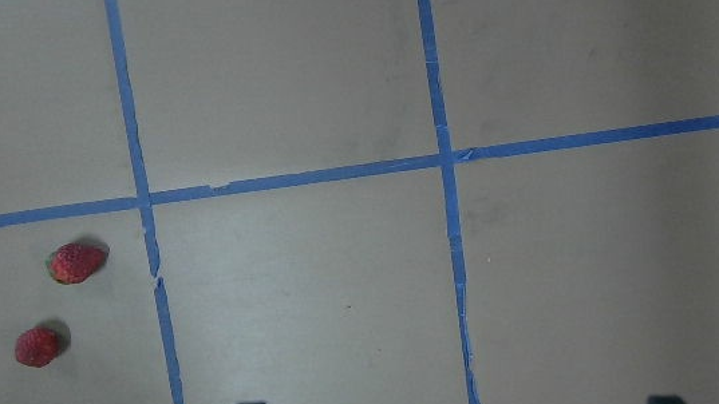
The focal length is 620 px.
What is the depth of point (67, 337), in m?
0.509
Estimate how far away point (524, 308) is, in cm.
50.3
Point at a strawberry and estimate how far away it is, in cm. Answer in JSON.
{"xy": [75, 261], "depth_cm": 47.9}
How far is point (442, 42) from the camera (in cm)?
48.2
